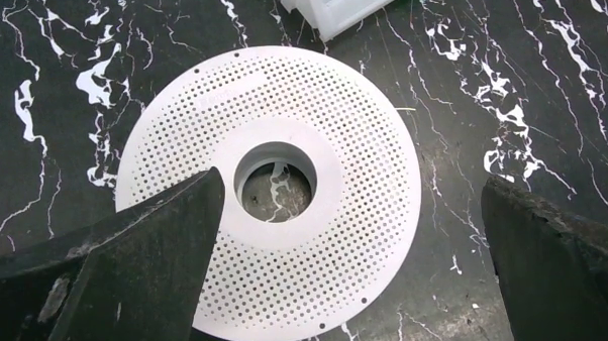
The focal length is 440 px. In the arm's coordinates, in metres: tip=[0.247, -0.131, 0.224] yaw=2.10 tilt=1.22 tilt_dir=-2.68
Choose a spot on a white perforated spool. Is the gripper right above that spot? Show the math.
White perforated spool: at (299, 272)
Going straight down, the gripper lands at: (313, 229)
Gap right in the picture ≈ -0.008 m
Gap up in the picture ≈ -0.027 m
Picture right, in the arm's axes = (cos(yaw), sin(yaw)) = (cos(2.10), sin(2.10)) = (-0.505, 0.863)
Picture up, in the arm's axes = (-sin(yaw), cos(yaw)) = (-0.863, -0.505)
Move = gap right × picture right + gap up × picture up = -0.008 × (-0.505, 0.863) + (-0.027) × (-0.863, -0.505) = (0.027, 0.007) m
Target = tip + move = (0.247, -0.131) + (0.027, 0.007) = (0.274, -0.124) m
Length of the move = √(0.027² + 0.007²) = 0.028 m
Lined up (within 0.02 m)? 0.028 ≥ 0.02, so no
